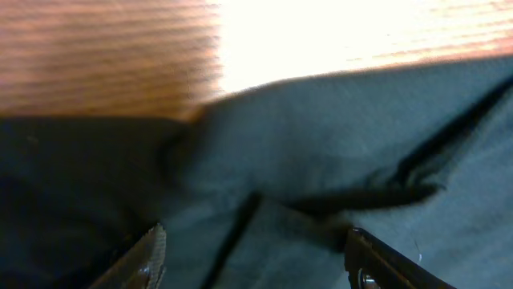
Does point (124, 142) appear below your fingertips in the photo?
no

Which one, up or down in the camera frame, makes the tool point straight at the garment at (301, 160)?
up

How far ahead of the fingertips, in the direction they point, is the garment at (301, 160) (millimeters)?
about 38 millimeters

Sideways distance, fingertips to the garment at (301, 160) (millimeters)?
right: 22 millimeters

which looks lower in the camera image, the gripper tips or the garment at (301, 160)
the gripper tips

